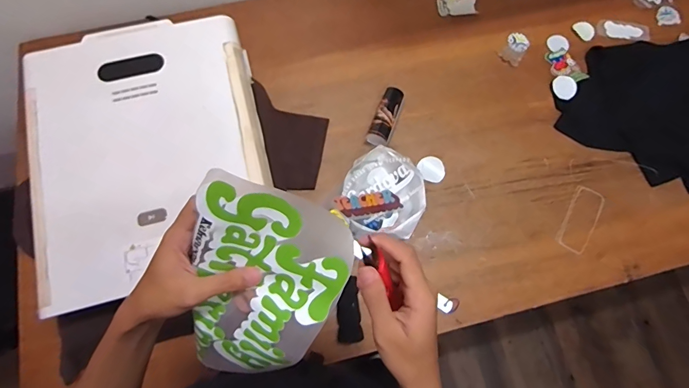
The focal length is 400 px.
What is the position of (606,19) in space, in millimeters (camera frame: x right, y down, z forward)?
(678, -450, 1032)

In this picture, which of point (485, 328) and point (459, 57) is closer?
point (459, 57)

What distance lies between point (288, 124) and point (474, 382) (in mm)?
1203

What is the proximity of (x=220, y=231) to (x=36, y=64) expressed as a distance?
0.69 meters

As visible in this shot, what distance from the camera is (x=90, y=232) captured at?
2.205 ft

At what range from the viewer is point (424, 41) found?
1011 millimetres

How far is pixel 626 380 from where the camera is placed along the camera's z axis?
148.8 cm

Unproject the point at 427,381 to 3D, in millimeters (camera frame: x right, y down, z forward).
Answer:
(71, 160, 342)

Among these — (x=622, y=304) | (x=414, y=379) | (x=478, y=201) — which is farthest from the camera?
(x=622, y=304)

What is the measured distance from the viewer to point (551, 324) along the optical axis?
1.55m

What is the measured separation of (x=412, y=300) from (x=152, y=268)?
9.02 inches

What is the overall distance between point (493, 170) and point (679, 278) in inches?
50.56

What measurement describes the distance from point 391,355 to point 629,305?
160.1 centimetres

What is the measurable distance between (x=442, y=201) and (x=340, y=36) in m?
0.49

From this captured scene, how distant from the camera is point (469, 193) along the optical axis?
88.7 cm

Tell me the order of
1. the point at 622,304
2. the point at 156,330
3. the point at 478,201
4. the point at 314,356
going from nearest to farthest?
the point at 156,330
the point at 314,356
the point at 478,201
the point at 622,304

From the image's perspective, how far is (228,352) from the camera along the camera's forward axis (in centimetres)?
39.9

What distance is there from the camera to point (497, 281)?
83.0 cm

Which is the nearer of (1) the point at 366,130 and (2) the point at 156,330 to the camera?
(2) the point at 156,330

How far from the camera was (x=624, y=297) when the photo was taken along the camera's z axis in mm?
1504

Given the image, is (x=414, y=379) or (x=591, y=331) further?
(x=591, y=331)

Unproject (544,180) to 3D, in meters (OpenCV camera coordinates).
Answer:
(0.451, -0.031, 0.898)

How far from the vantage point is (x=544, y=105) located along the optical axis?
947 mm
